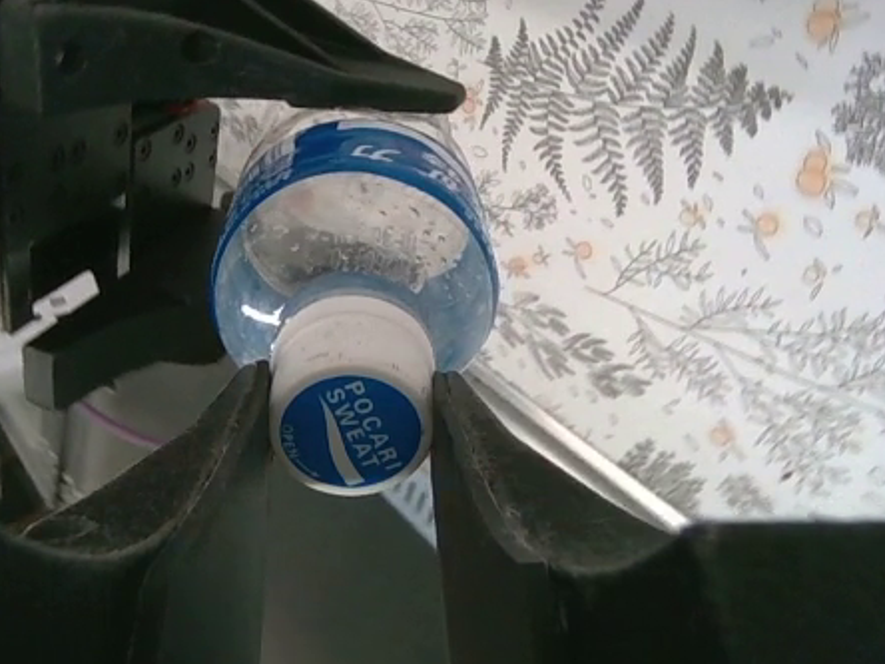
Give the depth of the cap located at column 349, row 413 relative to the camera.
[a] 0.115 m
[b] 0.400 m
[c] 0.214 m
[a] 0.115 m

